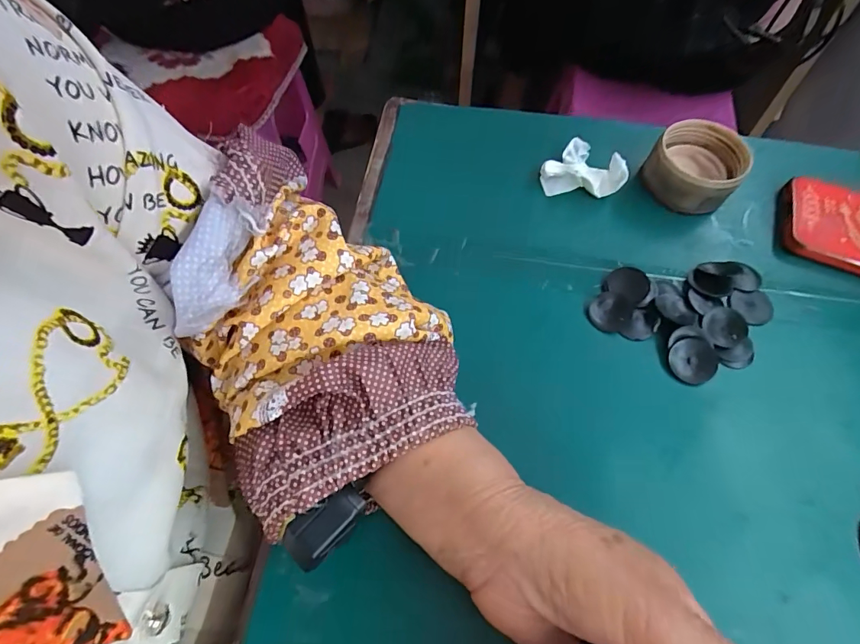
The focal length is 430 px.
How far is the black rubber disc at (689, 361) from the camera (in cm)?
27.3
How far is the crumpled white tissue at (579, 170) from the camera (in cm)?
33.6
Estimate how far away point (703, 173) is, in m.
0.312
